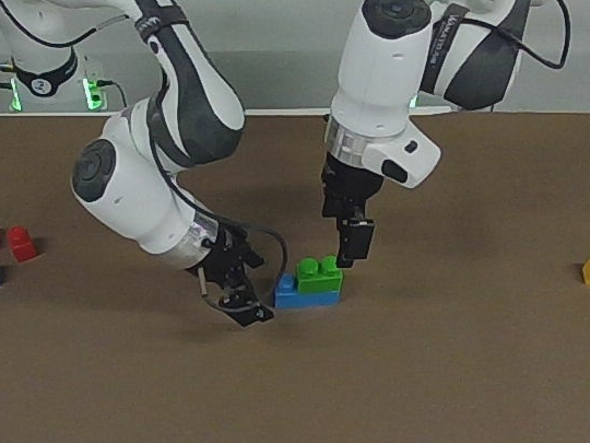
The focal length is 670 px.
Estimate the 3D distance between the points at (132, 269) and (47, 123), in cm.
36.6
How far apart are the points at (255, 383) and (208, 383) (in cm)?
6.5
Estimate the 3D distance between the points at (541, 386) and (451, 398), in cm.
12.9
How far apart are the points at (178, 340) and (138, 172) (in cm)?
32.9
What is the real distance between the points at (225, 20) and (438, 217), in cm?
99.2
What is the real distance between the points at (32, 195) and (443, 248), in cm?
68.3
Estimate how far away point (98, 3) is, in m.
0.76
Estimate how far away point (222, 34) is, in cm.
185.8
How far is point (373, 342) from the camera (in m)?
0.97
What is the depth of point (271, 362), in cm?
95.2
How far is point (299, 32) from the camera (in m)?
1.86
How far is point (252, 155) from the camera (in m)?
1.19
